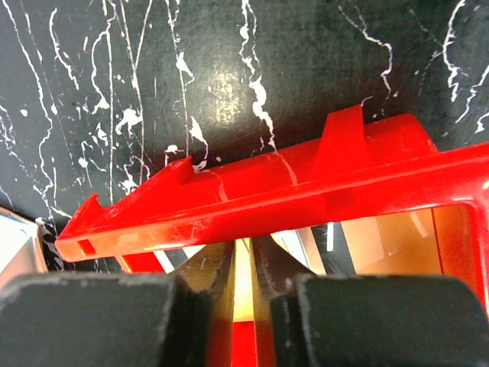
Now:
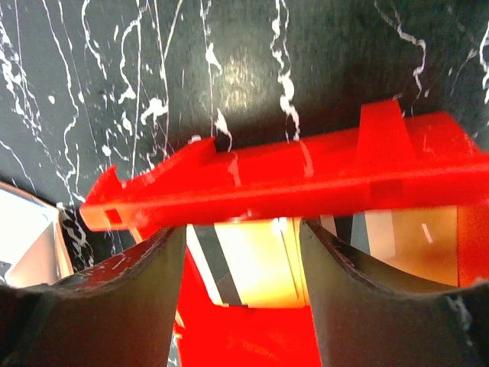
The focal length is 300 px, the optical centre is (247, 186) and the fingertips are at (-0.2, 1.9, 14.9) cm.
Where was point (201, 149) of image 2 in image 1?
[178, 169]
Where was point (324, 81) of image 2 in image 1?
[295, 85]
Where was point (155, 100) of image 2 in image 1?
[129, 110]
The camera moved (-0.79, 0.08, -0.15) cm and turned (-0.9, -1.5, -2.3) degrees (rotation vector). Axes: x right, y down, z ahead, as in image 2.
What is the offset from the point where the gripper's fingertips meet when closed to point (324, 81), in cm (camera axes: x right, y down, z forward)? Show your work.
Same point in image 1: (295, 85)
Lens distortion: small
With the camera's turn undone = (295, 85) rotated by (0.9, 1.5, 2.3) degrees = (308, 81)
Shift in x = 308 - 324 = -16 px
Pixels from centre = 308 - 247 = 61 px
Depth = (focal length * move right - pixels from centre * move ahead) / shift = (300 * (-0.79) - 61 * (-0.15)) / (-16) = (-237 - (-9.15)) / (-16) = -227.85 / (-16) = 14.2 cm
Right of the camera = (x - centre x) * depth / focal length = (324 - 247) * 14.2 / 300 = 3.6 cm
Down from the camera = (y - centre y) * depth / focal length = (81 - 186) * 14.2 / 300 = -5.0 cm
Offset = (right, down, depth) - fingertips = (3.6, -5.0, 14.2) - (-0.2, 1.9, 14.9) = (3.8, -6.9, -0.7) cm
If I closed now, would that point be between the fingertips? no
